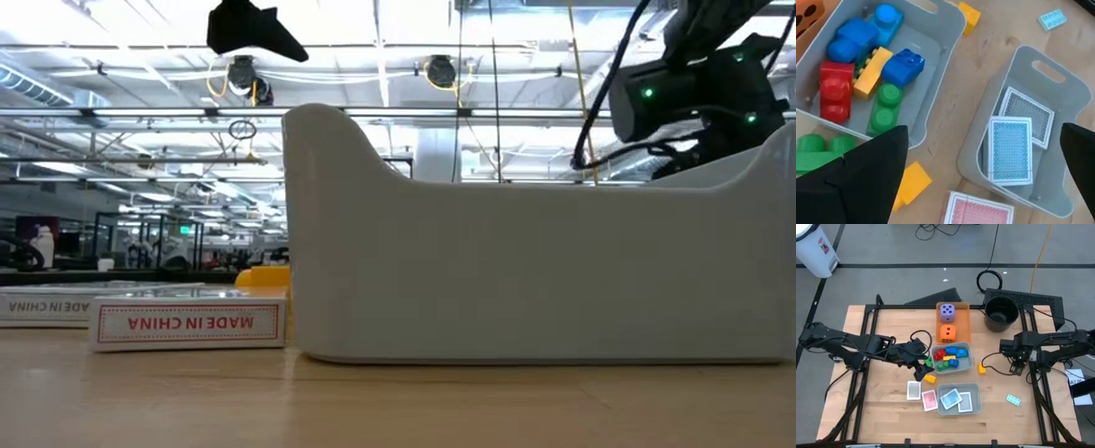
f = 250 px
Sideways distance, fingertips to the green brick at (x=814, y=151)?
left by 162mm
From the fingertips, how far forward (along the gripper axis) is the green brick at (x=814, y=151)?
121mm
To aim the TCP right at the green brick at (x=814, y=151), is that up or down in the image?
down
